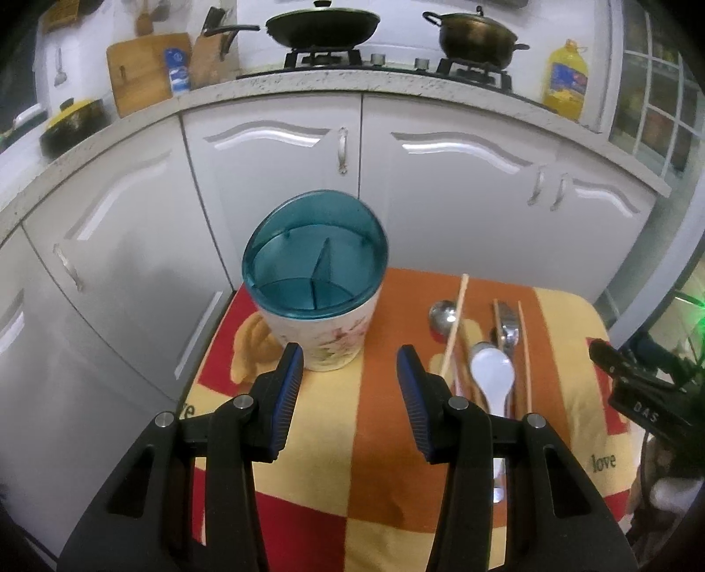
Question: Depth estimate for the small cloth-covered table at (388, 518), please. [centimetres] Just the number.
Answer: 17.1

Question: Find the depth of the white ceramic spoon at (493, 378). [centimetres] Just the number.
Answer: 24.6

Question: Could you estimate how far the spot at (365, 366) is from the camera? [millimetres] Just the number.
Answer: 282

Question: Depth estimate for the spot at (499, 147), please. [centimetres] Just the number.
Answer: 44.8

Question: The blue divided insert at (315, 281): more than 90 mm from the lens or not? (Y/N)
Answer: Y.

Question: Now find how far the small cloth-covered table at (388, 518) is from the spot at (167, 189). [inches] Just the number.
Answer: 29.2

